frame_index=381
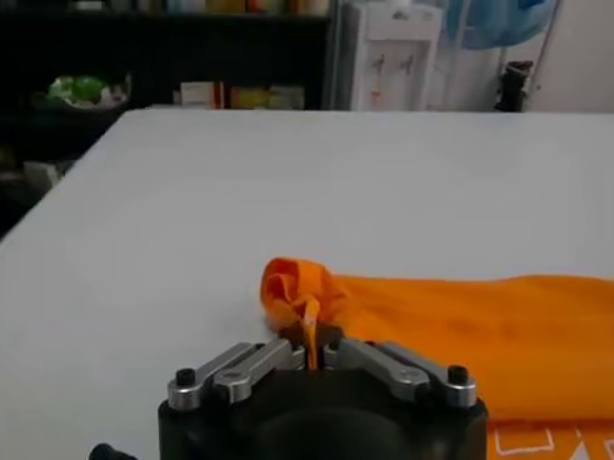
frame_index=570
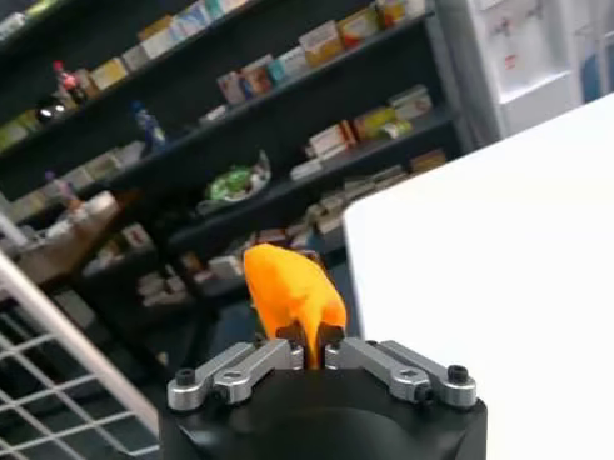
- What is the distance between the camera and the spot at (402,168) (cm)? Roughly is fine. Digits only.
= 190
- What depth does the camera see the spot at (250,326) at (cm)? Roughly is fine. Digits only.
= 188
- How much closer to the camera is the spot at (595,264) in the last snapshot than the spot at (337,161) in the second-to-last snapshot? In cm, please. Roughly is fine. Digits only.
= 9
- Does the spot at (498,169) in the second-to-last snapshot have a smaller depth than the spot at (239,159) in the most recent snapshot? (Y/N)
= Y
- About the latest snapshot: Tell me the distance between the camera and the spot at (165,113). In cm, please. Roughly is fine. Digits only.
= 183
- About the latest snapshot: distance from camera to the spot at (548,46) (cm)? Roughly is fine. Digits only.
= 143
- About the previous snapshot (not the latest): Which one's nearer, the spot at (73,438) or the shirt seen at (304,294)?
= spot at (73,438)
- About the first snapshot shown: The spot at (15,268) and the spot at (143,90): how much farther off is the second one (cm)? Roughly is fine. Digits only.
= 147
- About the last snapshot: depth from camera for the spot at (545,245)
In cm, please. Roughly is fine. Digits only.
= 42
